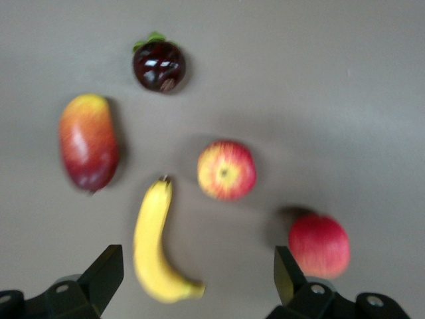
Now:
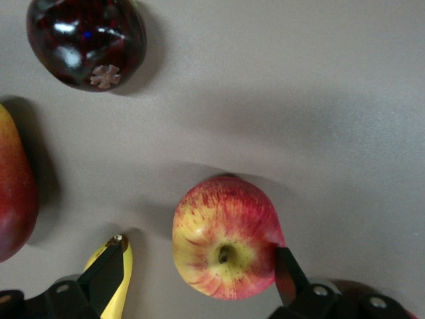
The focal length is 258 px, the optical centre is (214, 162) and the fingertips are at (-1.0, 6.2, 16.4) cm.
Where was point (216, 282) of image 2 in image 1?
[220, 185]
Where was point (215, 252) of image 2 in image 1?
[219, 171]
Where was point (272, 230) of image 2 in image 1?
[249, 163]
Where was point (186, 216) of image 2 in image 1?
[204, 154]
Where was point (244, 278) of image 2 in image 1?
[234, 184]
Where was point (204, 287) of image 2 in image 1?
[214, 187]
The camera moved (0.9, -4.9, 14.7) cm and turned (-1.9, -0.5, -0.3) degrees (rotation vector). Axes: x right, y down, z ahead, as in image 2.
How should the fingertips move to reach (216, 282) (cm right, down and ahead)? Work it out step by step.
Same point in image 1: (220, 185)
Lens distortion: small
With the camera's turn undone = (220, 185) rotated by (1.9, 0.5, 0.3) degrees = (222, 176)
Disparity in y = 176 - 282 = -106 px
Pixels from centre = 176 - 162 = 14 px
Depth = (focal length · move down - pixels from centre · move ahead) / disparity = (258 · (-4.9) - 14 · 14.7) / (-106) = (-1264.2 - 205.8) / (-106) = -1470 / (-106) = 13.9 cm
Right of the camera = (x - centre x) · depth / focal length = (216 - 214) · 13.9 / 258 = 0.1 cm
Down from the camera = (y - centre y) · depth / focal length = (282 - 162) · 13.9 / 258 = 6.5 cm
Offset = (right, down, depth) - fingertips = (0.1, 6.5, 13.9) - (-1.0, 6.2, 16.4) = (1.1, 0.3, -2.5) cm
Would the fingertips close on that exact spot? maybe
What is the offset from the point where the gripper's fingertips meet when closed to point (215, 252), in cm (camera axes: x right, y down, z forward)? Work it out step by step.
Same point in image 1: (219, 171)
Lens distortion: small
With the camera's turn undone = (219, 171) rotated by (1.9, 0.5, 0.3) degrees = (221, 162)
Disparity in y = 162 - 252 = -90 px
Pixels from centre = 162 - 162 = 0 px
Depth = (focal length · move down - pixels from centre · move ahead) / disparity = (258 · (-4.9) - 0 · 14.7) / (-90) = (-1264.2 - 0) / (-90) = -1264.2 / (-90) = 14.0 cm
Right of the camera = (x - centre x) · depth / focal length = (215 - 214) · 14.0 / 258 = 0.1 cm
Down from the camera = (y - centre y) · depth / focal length = (252 - 162) · 14.0 / 258 = 4.9 cm
Offset = (right, down, depth) - fingertips = (0.1, 4.9, 14.0) - (-1.0, 6.2, 16.4) = (1.1, -1.3, -2.4) cm
Would the fingertips close on that exact spot? maybe
